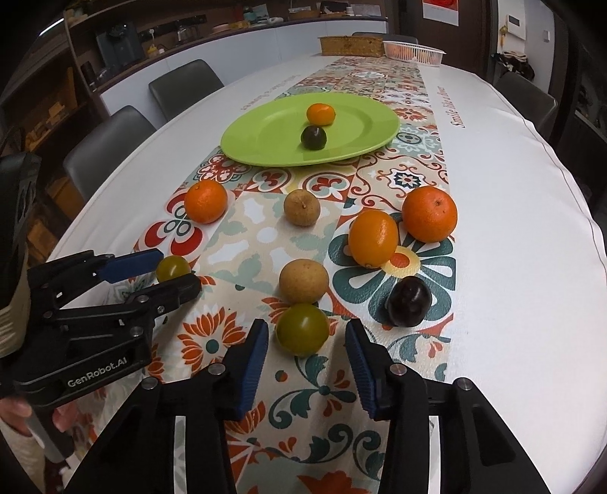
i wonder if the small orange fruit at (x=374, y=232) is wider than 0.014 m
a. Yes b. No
a
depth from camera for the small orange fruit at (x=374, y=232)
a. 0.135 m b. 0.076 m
a
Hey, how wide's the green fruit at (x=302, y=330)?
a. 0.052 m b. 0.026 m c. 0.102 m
b
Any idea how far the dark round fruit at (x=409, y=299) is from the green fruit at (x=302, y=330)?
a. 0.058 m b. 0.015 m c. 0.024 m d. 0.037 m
a
